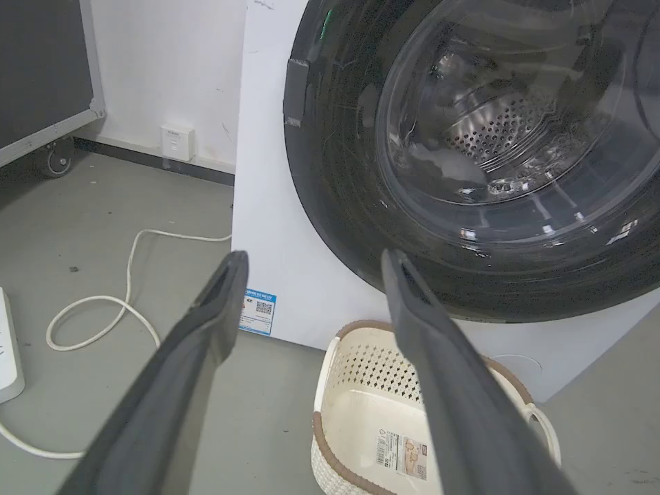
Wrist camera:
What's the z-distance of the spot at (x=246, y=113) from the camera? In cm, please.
37.9 cm
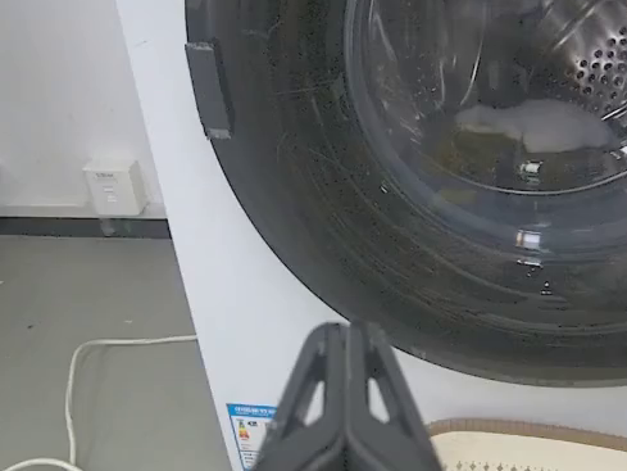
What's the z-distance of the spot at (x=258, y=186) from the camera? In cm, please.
45.2 cm
